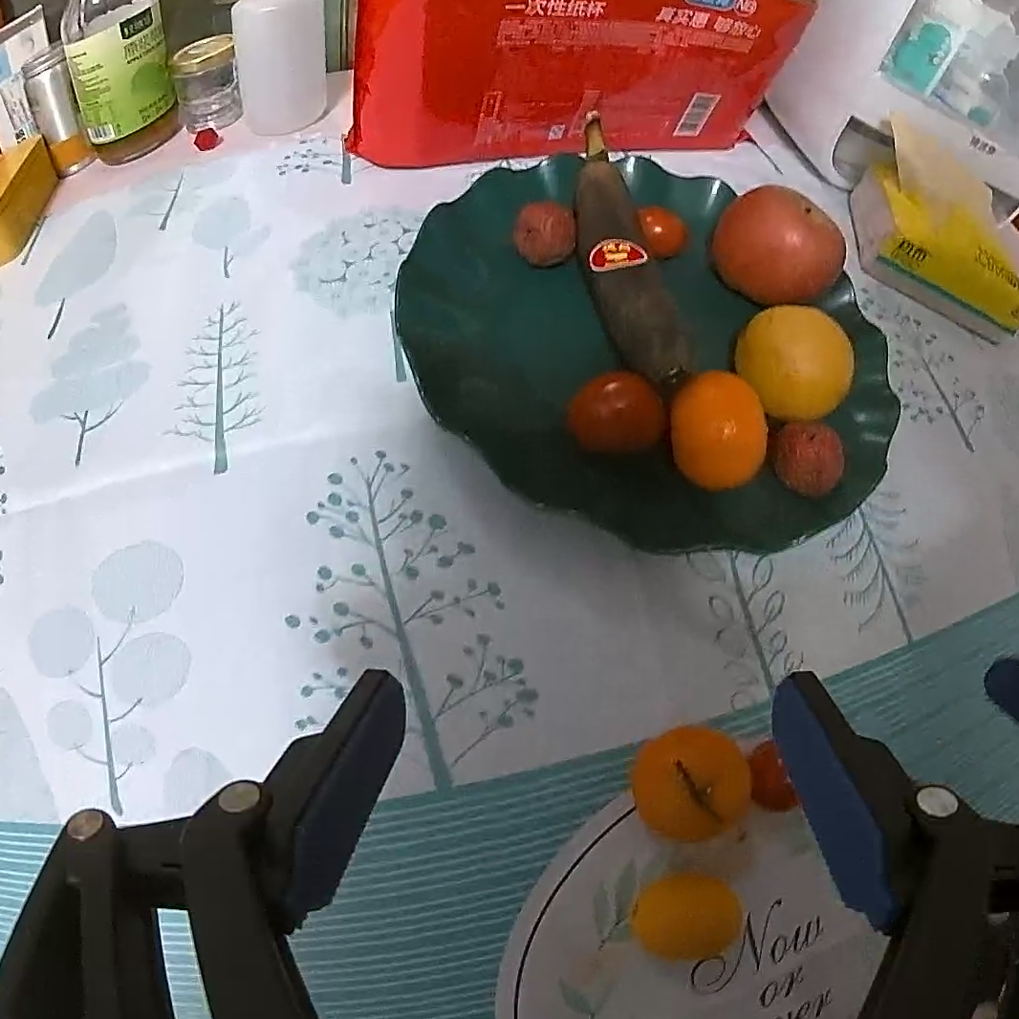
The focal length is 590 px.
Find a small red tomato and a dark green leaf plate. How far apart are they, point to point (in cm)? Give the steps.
Small red tomato: pixel (614, 412), depth ~ 21.3 cm
Dark green leaf plate: pixel (502, 338), depth ~ 24.8 cm
Difference across the image ~ 6.2 cm
Depth difference = 24.8 - 21.3 = 3.5 cm
Total distance = sqrt(difference across the image**2 + depth difference**2) = sqrt(6.2**2 + 3.5**2) = 7.1 cm
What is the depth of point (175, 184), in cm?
26.3
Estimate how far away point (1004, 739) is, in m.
0.228
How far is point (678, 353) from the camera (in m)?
0.208
